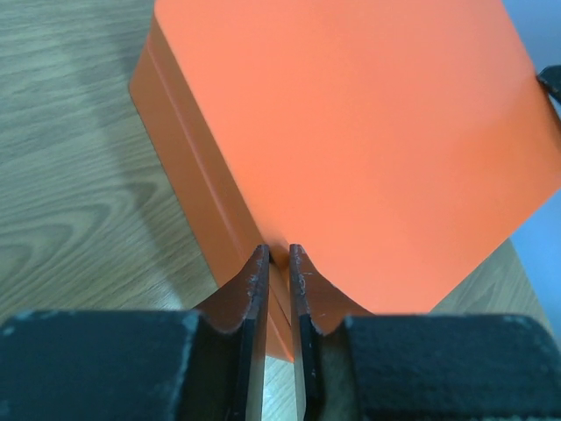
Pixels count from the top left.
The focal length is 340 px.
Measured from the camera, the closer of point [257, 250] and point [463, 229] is point [257, 250].
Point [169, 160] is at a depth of 7.8 inches.
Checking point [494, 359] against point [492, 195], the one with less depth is point [494, 359].
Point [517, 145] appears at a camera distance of 10.2 inches.
